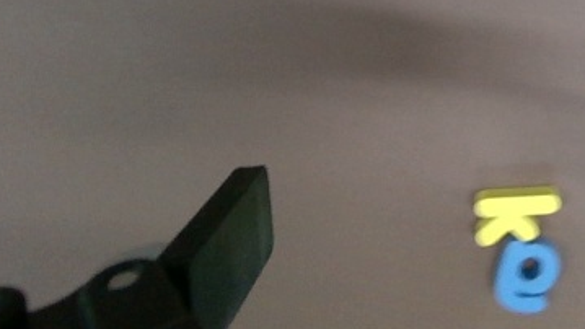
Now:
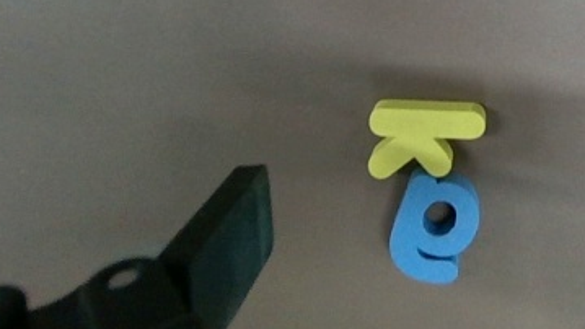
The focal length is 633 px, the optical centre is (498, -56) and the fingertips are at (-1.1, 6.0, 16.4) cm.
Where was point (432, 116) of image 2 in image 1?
[521, 200]
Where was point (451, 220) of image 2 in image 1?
[538, 269]
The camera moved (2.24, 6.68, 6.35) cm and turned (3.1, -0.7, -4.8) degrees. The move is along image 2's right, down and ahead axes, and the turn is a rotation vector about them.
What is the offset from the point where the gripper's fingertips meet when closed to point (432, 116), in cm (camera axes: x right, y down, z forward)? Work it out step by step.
Match in image 1: (521, 200)
Lens distortion: small
Corrected for the turn = (521, 200) rotated by (-3.1, 0.7, 4.8) degrees = (506, 242)
Shift in y = 242 − 116 = 126 px
Pixels from centre = 242 − (-56) = 298 px
Depth = (focal length × move down − pixels from centre × move ahead) / shift = (633 × 6.68 − 298 × 6.35) / 126 = (4228.44 − 1892.3) / 126 = 2336.14 / 126 = 18.5 cm
Right of the camera = (x − centre x) × depth / focal length = (432 − 498) × 18.5 / 633 = -1.9 cm
Down from the camera = (y − centre y) × depth / focal length = (116 − (-56)) × 18.5 / 633 = 5.0 cm
From the fingertips = (right, down, depth) − fingertips = (-1.9, 5.0, 18.5) − (-1.1, 6.0, 16.4) = (-0.8, -1.0, 2.1) cm
Would the fingertips close on that exact spot? no
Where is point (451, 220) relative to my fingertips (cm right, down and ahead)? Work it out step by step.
Match in image 1: (538, 269)
Lens distortion: small
Corrected for the turn = (538, 269) rotated by (-3.1, 0.7, 4.8) degrees = (517, 316)
Shift in y = 316 − 220 = 96 px
Pixels from centre = 316 − (-56) = 372 px
Depth = (focal length × move down − pixels from centre × move ahead) / shift = (633 × 6.68 − 372 × 6.35) / 96 = (4228.44 − 2362.2) / 96 = 1866.24 / 96 = 19.4 cm
Right of the camera = (x − centre x) × depth / focal length = (451 − 498) × 19.4 / 633 = -1.4 cm
Down from the camera = (y − centre y) × depth / focal length = (220 − (-56)) × 19.4 / 633 = 8.5 cm
From the fingertips = (right, down, depth) − fingertips = (-1.4, 8.5, 19.4) − (-1.1, 6.0, 16.4) = (-0.3, 2.5, 3.0) cm
Would the fingertips close on that exact spot? no
